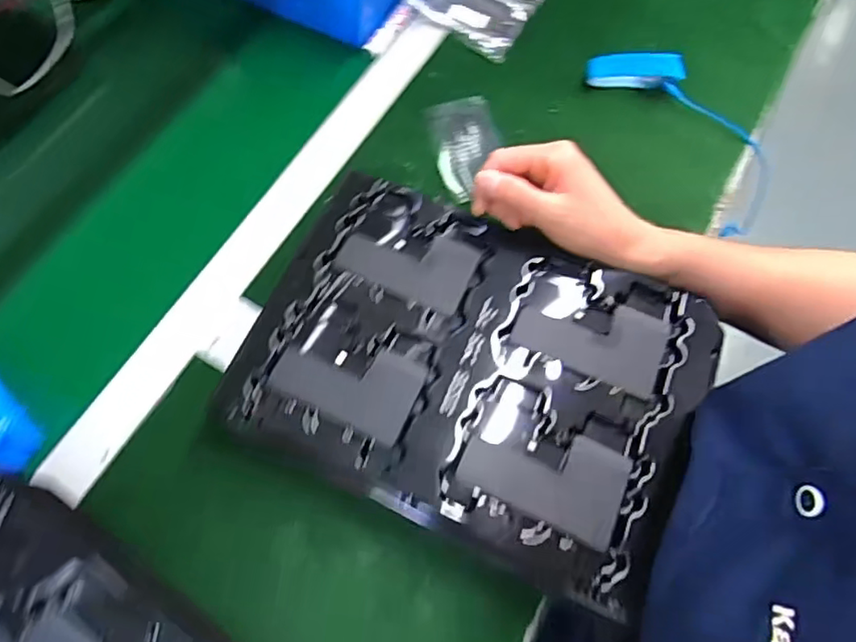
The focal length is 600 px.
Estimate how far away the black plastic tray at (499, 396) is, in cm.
40.1
